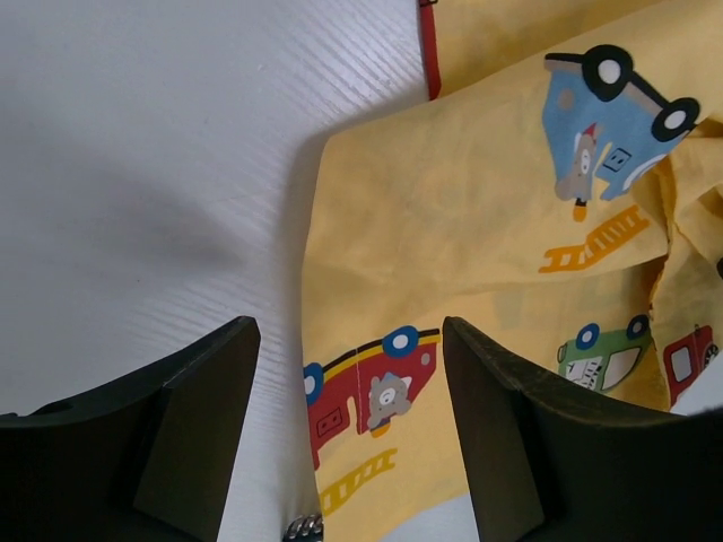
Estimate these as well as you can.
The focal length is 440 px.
Query: How far apart are the jaw tips and the cloth at pixel (540,203)?
(1) 8.3 cm (2) 5.1 cm (3) 13.3 cm
Result: 1
